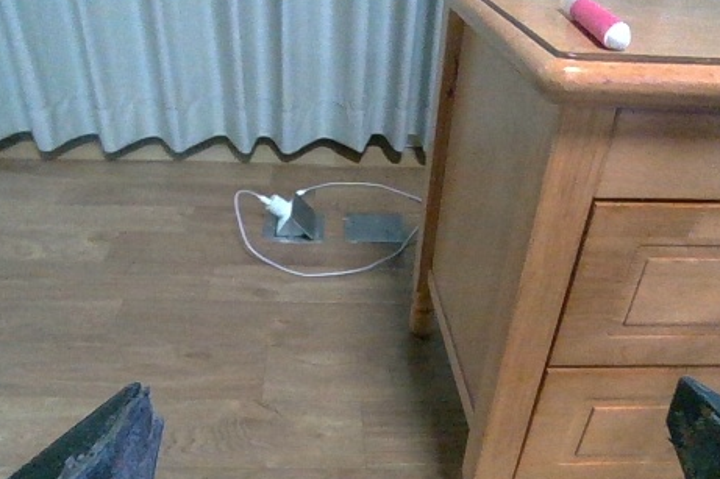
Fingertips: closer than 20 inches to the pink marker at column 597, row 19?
yep
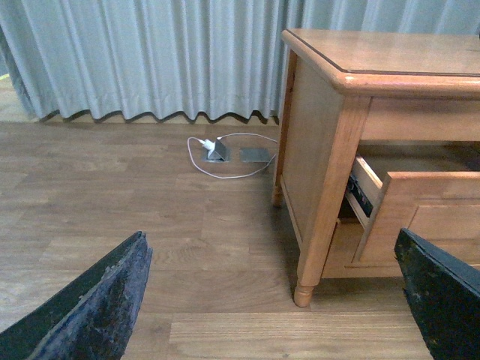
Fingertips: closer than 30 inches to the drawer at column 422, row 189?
yep
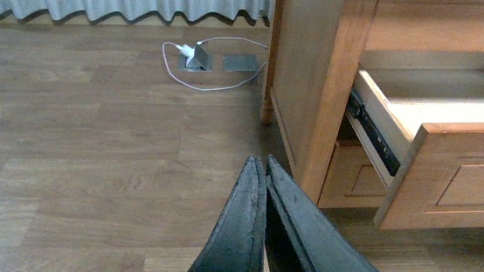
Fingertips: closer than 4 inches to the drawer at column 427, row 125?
nope
